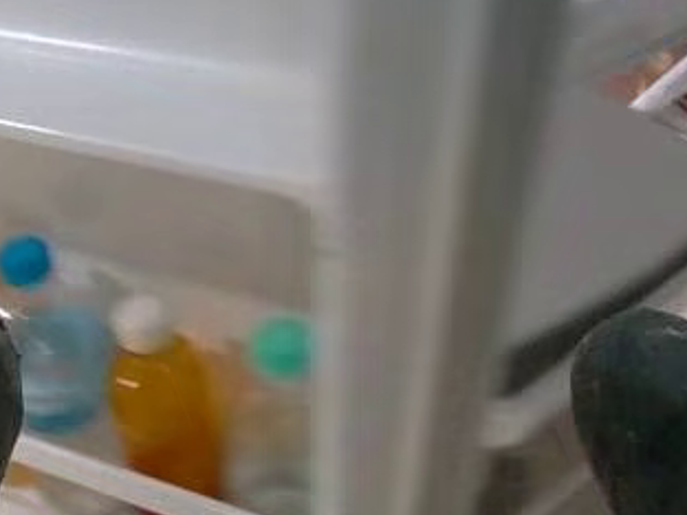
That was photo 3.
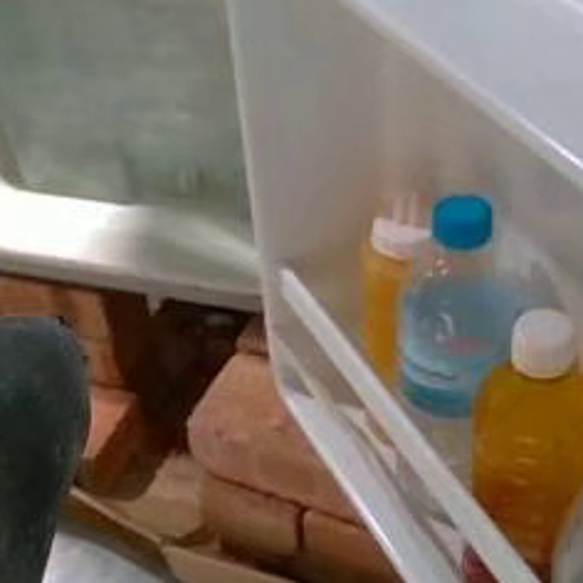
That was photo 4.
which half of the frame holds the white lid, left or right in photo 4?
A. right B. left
A
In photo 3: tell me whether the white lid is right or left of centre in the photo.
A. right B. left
B
